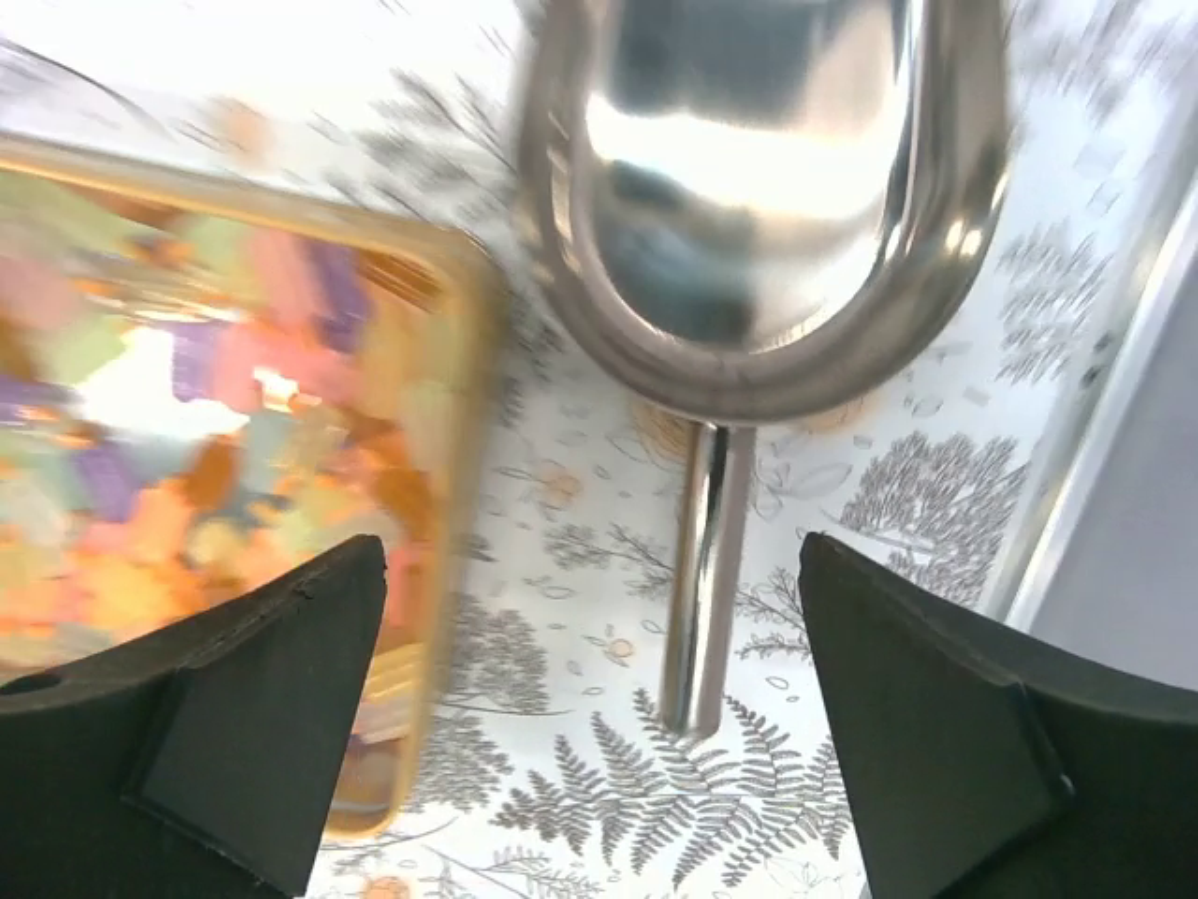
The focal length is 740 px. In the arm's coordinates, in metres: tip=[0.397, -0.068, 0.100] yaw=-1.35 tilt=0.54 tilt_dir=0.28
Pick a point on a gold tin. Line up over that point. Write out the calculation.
Gold tin: pixel (248, 369)
Where the gripper would land: (607, 424)
Error right in the image ~ -0.111 m
Error up in the image ~ 0.020 m
Image right, in the arm's axes = (cos(yaw), sin(yaw)) = (cos(-1.35), sin(-1.35)) = (0.219, -0.976)
Image up, in the arm's axes = (-sin(yaw), cos(yaw)) = (0.976, 0.219)
Move = error right * image right + error up * image up = -0.111 * (0.219, -0.976) + 0.020 * (0.976, 0.219) = (-0.005, 0.113) m
Goal = tip + move = (0.397, -0.068) + (-0.005, 0.113) = (0.392, 0.045) m
Length of the move = sqrt((-0.005)**2 + 0.113**2) = 0.113 m
Lined up before the move (within 0.02 m)? 0.113 >= 0.02, so no
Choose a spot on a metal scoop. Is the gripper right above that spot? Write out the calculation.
Metal scoop: pixel (762, 182)
Where the gripper would land: (607, 424)
Error right in the image ~ 0.044 m
Error up in the image ~ 0.073 m
Image right, in the arm's axes = (cos(yaw), sin(yaw)) = (cos(-1.35), sin(-1.35)) = (0.219, -0.976)
Image up, in the arm's axes = (-sin(yaw), cos(yaw)) = (0.976, 0.219)
Move = error right * image right + error up * image up = 0.044 * (0.219, -0.976) + 0.073 * (0.976, 0.219) = (0.081, -0.027) m
Goal = tip + move = (0.397, -0.068) + (0.081, -0.027) = (0.478, -0.095) m
Length of the move = sqrt(0.081**2 + (-0.027)**2) = 0.085 m
Lined up (within 0.02 m)? 0.085 >= 0.02, so no
